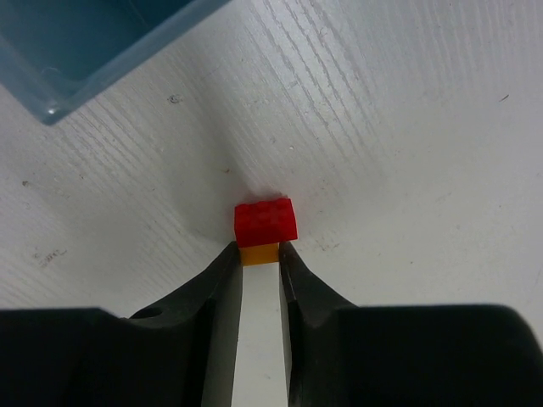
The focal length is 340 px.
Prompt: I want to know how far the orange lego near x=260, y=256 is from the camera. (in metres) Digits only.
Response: 0.142

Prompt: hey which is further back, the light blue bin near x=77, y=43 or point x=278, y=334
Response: point x=278, y=334

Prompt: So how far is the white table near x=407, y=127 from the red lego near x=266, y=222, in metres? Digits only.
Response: 0.069

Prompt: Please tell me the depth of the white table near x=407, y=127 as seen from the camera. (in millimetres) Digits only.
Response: 135

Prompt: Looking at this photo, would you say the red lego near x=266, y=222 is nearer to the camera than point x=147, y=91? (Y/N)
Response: N

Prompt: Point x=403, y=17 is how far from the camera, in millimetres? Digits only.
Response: 113

